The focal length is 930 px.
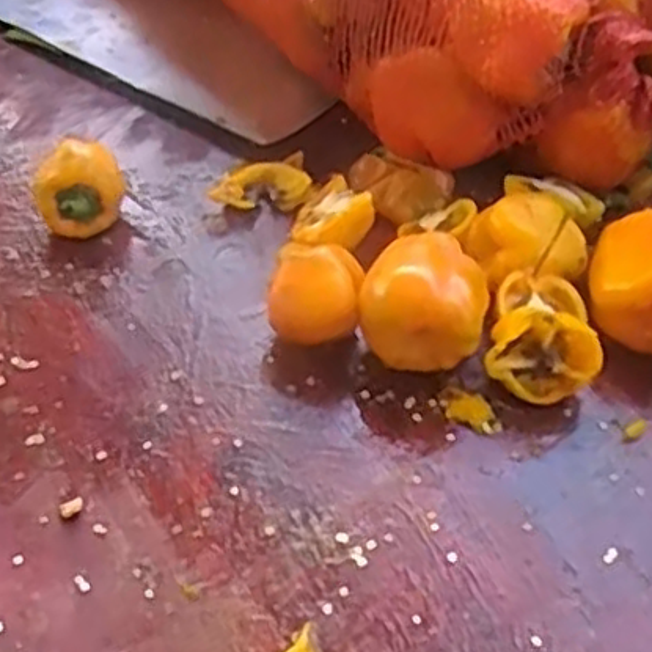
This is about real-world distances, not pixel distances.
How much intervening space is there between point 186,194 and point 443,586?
32.1 cm

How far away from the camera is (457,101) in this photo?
0.592 m

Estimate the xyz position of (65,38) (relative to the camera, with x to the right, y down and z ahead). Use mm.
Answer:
(-224, -247, 763)

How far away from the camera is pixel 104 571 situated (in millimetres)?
451

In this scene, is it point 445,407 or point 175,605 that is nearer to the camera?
point 175,605

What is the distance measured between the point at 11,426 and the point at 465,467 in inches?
9.59

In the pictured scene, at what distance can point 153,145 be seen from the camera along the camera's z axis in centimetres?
68.0

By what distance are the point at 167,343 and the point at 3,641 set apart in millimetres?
186

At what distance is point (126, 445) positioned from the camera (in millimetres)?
495

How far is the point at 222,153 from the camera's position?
0.680m

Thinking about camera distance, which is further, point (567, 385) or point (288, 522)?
point (567, 385)

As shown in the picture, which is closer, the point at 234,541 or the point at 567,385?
the point at 234,541

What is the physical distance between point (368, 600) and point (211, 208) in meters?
0.294

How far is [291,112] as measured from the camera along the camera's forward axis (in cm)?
71.8

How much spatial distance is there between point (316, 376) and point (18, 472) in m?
0.169

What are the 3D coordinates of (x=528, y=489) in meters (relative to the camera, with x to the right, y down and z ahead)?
(0.102, 0.081, 0.489)

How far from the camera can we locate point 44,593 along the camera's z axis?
1.453ft

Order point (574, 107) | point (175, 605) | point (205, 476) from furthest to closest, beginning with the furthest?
1. point (574, 107)
2. point (205, 476)
3. point (175, 605)

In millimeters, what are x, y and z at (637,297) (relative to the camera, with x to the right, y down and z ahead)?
(173, -17, 528)

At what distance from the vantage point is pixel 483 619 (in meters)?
0.442

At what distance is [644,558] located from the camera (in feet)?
1.526

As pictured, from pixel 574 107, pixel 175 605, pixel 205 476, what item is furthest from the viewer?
pixel 574 107

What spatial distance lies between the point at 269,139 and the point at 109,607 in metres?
0.366
